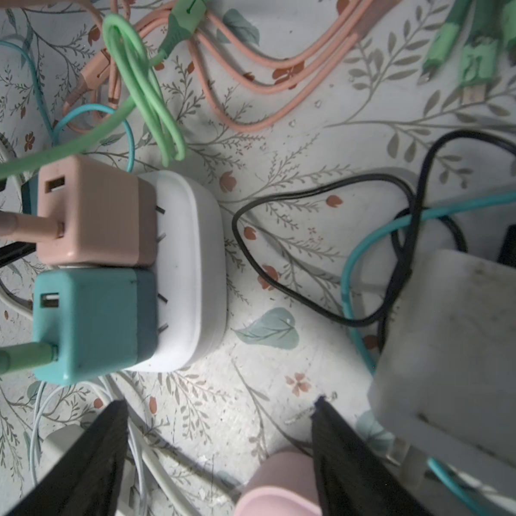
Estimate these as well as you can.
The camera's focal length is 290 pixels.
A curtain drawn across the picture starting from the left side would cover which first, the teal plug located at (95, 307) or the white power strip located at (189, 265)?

the teal plug

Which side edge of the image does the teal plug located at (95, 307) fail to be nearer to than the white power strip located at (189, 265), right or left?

right

